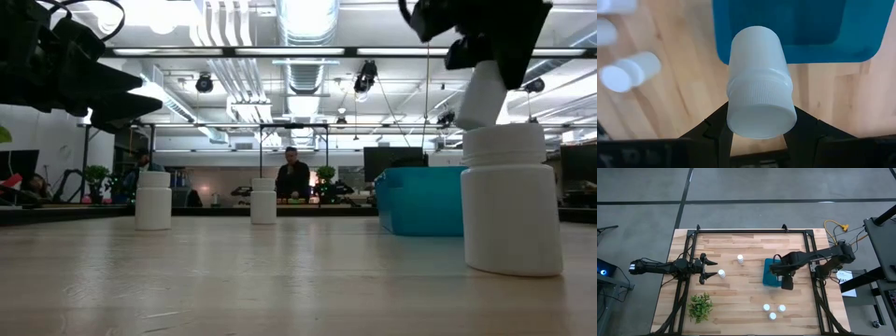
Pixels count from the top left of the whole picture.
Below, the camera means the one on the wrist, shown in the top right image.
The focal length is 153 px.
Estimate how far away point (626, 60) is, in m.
0.197
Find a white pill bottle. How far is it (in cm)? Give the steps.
Position in the image: (757, 70)
Opposite edges: (728, 82), (792, 82)
Size in pixels = 792 - 728 = 64 px
Actual size ~ 3.7 cm
Depth = focal length * actual size / size in pixels = 153 * 3.7 / 64 = 8.8 cm
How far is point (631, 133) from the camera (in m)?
0.308
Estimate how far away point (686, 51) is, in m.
0.240
